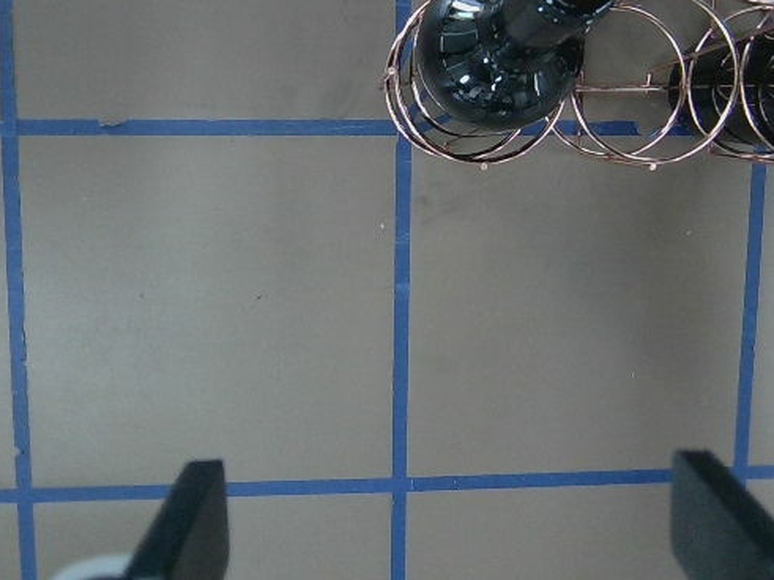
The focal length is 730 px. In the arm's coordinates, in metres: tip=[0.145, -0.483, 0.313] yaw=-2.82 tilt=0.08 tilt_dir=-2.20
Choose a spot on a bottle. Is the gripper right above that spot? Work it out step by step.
Bottle: pixel (500, 32)
Where the gripper would land: (380, 268)
Gap right in the image ≈ 0.036 m
Gap up in the image ≈ 0.115 m
Image right, in the arm's axes = (cos(yaw), sin(yaw)) = (cos(-2.82), sin(-2.82)) = (-0.949, -0.316)
Image up, in the arm's axes = (-sin(yaw), cos(yaw)) = (0.316, -0.949)
Move = gap right × image right + gap up × image up = 0.036 × (-0.949, -0.316) + 0.115 × (0.316, -0.949) = (0.002, -0.121) m
New position = tip + move = (0.145, -0.483) + (0.002, -0.121) = (0.147, -0.604) m
Length of the move = √(0.002² + (-0.121)²) = 0.121 m
Lined up (within 0.02 m)? 0.121 ≥ 0.02, so no
